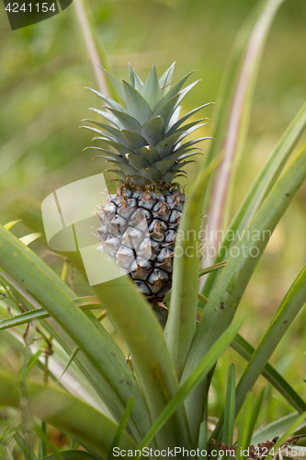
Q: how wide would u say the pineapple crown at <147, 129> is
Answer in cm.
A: approx. 13.9 centimetres
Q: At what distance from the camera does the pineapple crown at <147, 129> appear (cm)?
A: approx. 41.5 centimetres
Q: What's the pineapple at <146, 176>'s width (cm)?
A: approx. 8.1 centimetres
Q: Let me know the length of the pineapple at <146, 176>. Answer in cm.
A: approx. 25.4 centimetres
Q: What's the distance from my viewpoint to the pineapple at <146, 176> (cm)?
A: approx. 42.2 centimetres
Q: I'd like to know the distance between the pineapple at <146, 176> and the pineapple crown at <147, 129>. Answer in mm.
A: approx. 50 millimetres
